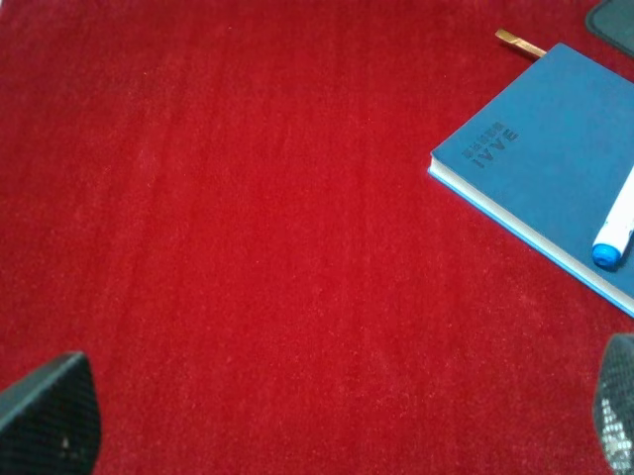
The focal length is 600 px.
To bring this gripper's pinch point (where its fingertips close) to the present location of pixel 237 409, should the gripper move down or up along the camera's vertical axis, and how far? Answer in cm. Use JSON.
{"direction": "down", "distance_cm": 6.4}

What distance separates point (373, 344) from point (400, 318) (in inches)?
0.94

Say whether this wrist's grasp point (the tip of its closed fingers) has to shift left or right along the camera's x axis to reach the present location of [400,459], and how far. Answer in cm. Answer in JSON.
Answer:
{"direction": "right", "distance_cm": 3.8}

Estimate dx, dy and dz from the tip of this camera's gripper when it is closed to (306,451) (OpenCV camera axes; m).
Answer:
(-0.012, 0.083, 0.202)

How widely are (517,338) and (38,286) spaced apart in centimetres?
29.5

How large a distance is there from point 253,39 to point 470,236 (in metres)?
0.242

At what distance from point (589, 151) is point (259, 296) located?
0.237 meters

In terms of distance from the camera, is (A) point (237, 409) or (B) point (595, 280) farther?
(B) point (595, 280)

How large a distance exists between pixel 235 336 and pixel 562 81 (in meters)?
0.290

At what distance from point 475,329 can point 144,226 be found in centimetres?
22.3

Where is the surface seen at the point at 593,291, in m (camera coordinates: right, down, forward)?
(0.165, 0.030, 0.368)

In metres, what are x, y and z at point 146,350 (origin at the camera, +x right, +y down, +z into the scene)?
(-0.104, 0.064, 0.355)

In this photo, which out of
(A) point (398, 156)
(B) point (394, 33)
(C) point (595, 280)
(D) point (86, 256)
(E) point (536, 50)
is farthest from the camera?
(B) point (394, 33)

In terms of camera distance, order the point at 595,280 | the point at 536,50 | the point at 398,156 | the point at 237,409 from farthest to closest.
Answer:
1. the point at 536,50
2. the point at 398,156
3. the point at 595,280
4. the point at 237,409

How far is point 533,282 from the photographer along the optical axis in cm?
37.3

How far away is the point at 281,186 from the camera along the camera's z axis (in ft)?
1.363

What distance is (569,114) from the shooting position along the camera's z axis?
0.416 meters

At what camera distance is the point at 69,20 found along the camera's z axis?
506mm

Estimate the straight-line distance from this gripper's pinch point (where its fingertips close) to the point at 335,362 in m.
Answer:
0.230

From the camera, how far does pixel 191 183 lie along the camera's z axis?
41.8cm

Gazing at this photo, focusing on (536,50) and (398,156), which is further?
(536,50)

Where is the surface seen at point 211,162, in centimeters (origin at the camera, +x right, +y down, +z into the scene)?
(-7.9, -5.6, 42.7)

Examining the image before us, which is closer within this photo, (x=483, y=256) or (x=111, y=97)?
(x=483, y=256)

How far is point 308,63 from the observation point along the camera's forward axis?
1.557ft

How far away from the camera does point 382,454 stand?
12.76 inches

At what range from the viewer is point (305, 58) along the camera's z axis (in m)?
0.477

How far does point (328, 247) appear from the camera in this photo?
15.34 inches
